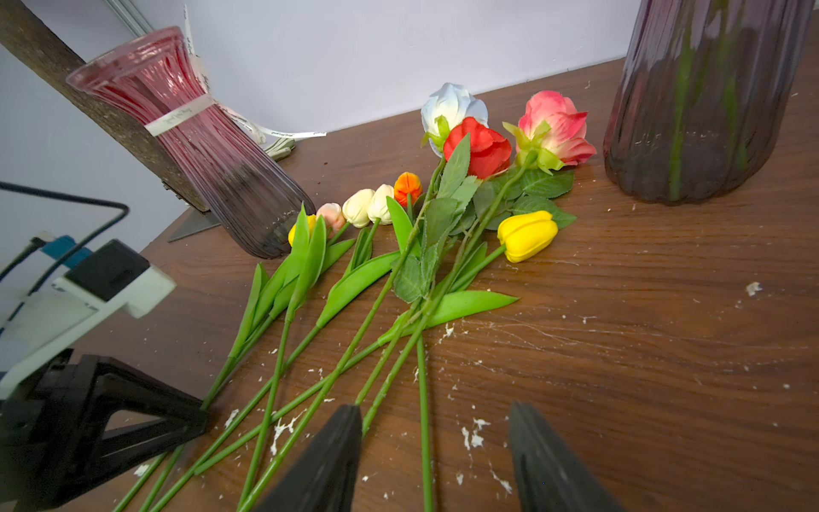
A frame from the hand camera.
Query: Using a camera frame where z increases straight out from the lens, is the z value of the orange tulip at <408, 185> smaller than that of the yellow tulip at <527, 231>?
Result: No
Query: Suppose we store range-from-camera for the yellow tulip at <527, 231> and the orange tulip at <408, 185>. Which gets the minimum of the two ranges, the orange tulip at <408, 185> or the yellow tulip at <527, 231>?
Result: The yellow tulip
